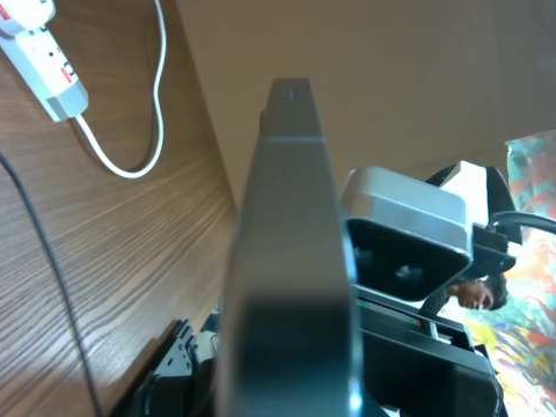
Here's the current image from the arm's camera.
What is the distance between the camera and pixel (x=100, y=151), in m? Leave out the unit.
0.514
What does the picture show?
A tilted close-up view of a dark gripper-like part in front of grey and black equipment, with a wood-grain surface, a white power strip and cable, a plain wall and a colourful picture around it.
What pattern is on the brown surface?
Wood grain lines
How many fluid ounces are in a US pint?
16 US fluid ounces
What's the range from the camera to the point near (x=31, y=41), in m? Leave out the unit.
0.422
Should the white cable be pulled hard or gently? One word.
Gently
